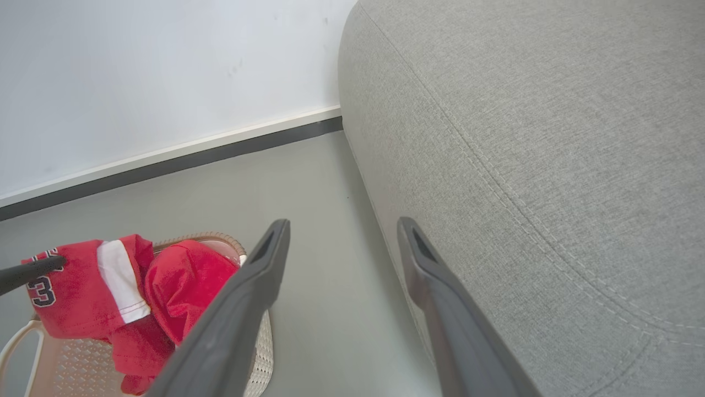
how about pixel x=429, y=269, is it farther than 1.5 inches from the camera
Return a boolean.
True
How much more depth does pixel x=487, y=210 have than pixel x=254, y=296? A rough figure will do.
4 inches
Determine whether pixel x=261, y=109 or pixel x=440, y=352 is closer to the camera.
Pixel x=440, y=352
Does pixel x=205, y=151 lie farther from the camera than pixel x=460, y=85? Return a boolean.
True
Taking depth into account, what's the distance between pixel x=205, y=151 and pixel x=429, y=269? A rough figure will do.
26 inches
